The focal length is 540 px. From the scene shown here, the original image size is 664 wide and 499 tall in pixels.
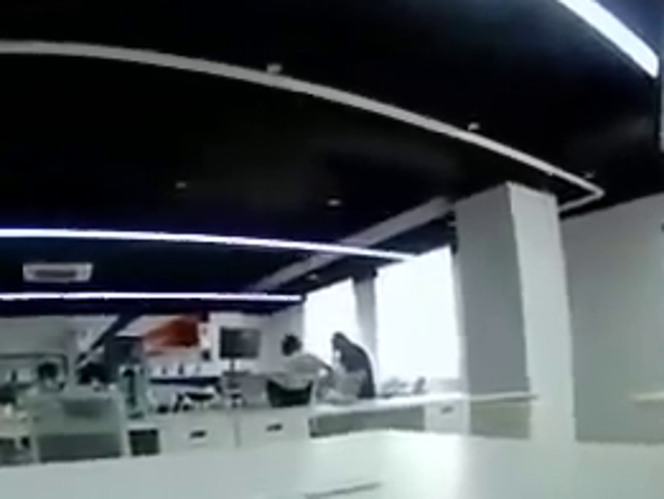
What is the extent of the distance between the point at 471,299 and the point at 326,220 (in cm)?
171.7

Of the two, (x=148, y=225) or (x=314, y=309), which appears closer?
(x=148, y=225)

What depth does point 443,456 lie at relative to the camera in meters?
0.840

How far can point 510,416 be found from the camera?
426.7 centimetres

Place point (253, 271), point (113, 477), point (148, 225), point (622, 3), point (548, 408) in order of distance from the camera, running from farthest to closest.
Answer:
point (253, 271)
point (148, 225)
point (548, 408)
point (622, 3)
point (113, 477)

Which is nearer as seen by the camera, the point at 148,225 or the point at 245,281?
the point at 148,225

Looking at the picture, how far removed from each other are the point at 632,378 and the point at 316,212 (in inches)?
140.97

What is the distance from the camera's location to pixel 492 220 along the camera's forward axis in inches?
194.52

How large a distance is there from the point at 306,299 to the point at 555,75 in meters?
4.137

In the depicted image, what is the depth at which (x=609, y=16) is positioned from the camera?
7.601ft

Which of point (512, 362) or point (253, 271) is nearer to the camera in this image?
point (512, 362)

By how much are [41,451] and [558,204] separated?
5166 mm

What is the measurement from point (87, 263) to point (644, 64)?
570.3 centimetres

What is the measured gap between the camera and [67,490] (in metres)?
0.667

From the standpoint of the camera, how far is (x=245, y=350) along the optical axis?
18.769 feet

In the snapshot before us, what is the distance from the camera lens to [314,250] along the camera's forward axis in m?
6.099

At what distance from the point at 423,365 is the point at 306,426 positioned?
3510 millimetres

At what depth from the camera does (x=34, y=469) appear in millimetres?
863

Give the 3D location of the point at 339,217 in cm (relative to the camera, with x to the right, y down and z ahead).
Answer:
(7.8, -33.7, 565.4)

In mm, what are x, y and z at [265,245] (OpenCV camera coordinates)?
(-739, -54, 6016)

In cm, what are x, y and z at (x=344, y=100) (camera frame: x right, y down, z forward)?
(7.5, -99.2, 346.0)

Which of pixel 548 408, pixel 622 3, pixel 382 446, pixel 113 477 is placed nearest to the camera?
pixel 113 477

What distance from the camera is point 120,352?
5786 millimetres
